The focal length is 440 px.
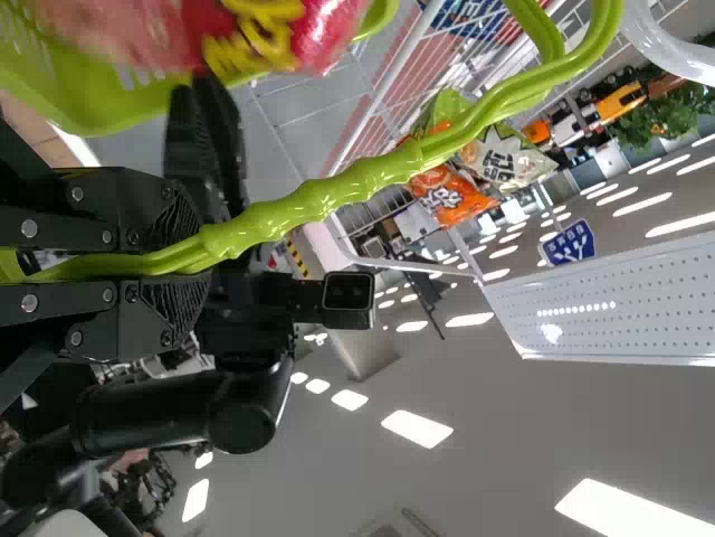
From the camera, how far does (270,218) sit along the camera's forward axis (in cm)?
15.0

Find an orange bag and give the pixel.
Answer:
[453,200]

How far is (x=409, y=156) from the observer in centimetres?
15.0

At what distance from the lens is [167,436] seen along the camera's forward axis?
43.5cm

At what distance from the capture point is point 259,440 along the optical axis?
412 mm

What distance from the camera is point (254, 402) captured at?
40.0 cm

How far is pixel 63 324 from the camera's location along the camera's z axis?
0.129 metres

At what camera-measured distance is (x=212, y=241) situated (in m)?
0.155
